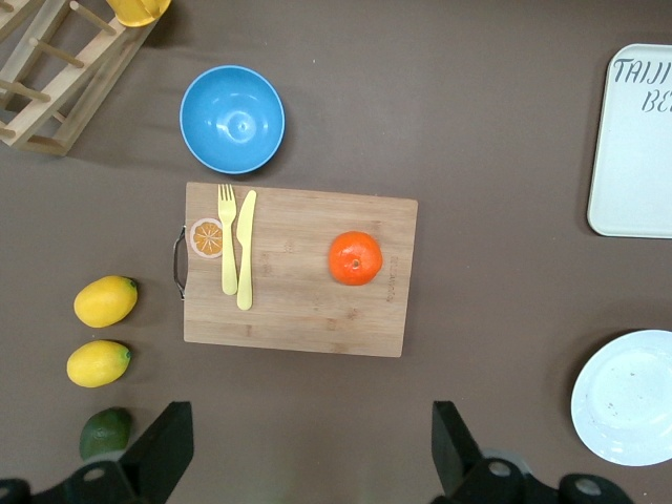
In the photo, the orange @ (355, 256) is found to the right of the gripper.
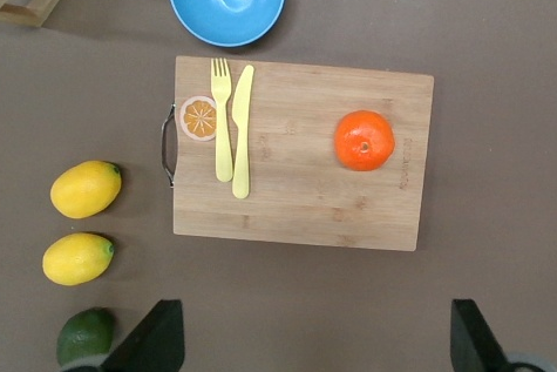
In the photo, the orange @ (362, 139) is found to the right of the gripper.
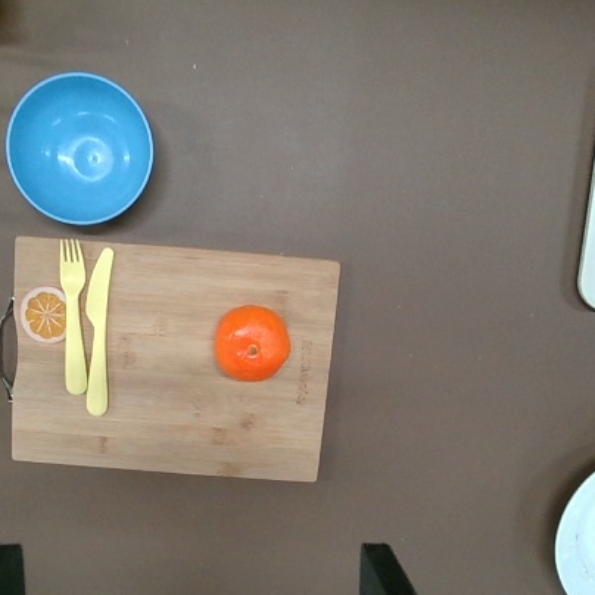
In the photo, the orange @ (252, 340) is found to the right of the gripper.
